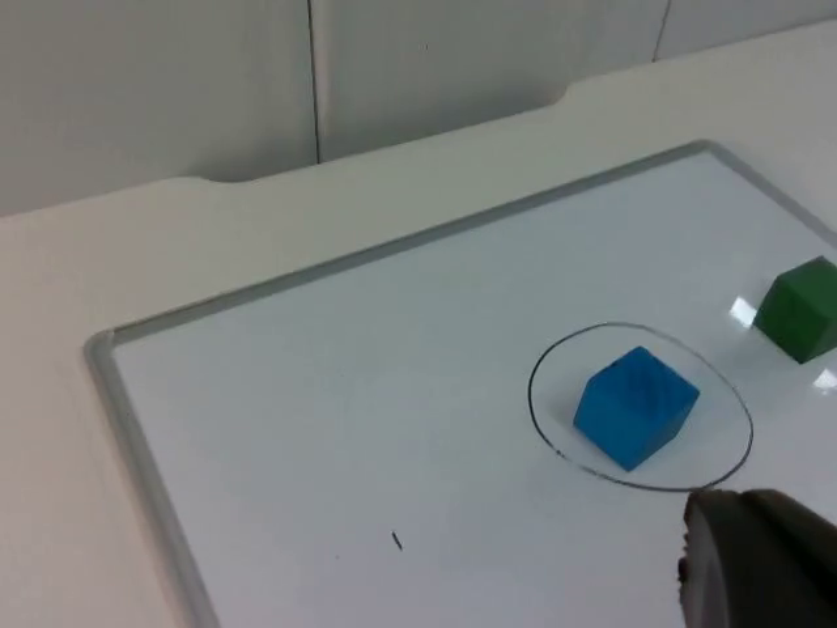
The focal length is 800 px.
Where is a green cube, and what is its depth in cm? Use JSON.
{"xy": [798, 313], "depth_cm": 56.2}
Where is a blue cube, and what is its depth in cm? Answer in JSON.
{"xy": [634, 406], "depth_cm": 47.7}
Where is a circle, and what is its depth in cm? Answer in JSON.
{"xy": [713, 441], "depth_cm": 52.2}
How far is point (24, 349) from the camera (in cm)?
55.0
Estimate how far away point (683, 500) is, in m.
0.491
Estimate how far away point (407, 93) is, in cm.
77.2
